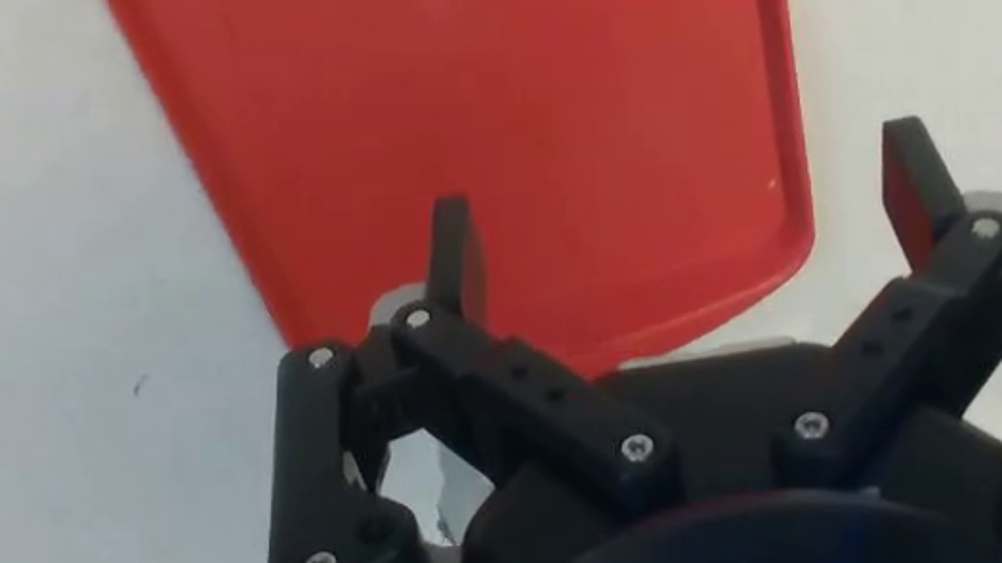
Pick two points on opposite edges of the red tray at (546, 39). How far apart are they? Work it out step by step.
Real span ≈ 26.7 cm
Edges: (170, 115), (798, 115)
Span in pixels = 798 - 170 = 628 px
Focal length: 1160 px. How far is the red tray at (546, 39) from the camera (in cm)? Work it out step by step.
Distance from the camera = focal length · real span / span in pixels = 1160 · 26.7 / 628 = 49.3 cm
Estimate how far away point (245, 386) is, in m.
0.598
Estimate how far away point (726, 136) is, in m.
0.518
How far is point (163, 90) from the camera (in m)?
0.478
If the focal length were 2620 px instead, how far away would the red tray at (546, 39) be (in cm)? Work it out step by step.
Distance from the camera = focal length · real span / span in pixels = 2620 · 26.7 / 628 = 111.4 cm
